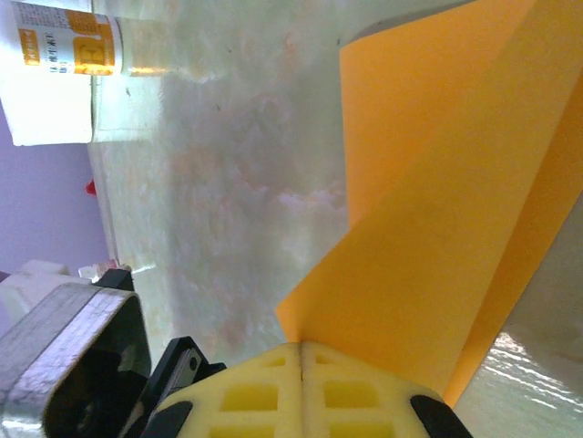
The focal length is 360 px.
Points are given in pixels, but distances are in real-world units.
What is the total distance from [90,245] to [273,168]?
0.603 meters

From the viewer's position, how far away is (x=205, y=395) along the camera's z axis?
66mm

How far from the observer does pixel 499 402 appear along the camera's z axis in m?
0.094

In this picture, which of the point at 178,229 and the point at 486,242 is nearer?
the point at 486,242

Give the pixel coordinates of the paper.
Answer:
(437, 202)

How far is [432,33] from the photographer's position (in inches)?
3.50

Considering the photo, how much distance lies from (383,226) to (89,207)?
67.1 cm

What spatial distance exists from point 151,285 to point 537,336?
1.221ft

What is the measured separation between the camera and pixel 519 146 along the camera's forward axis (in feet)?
0.240

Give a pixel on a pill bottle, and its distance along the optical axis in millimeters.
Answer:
(68, 46), 287 millimeters

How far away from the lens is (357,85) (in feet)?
0.366

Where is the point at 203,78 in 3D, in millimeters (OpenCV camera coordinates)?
(-50, -79, 197)

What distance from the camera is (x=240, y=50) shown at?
162mm

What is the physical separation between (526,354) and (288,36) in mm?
128

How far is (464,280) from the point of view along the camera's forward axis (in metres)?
0.089

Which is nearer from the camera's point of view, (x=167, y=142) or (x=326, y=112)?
(x=326, y=112)

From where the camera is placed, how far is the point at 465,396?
0.335ft

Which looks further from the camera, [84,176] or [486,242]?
[84,176]

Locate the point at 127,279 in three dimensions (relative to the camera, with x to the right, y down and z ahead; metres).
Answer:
(-0.053, 0.019, 0.112)
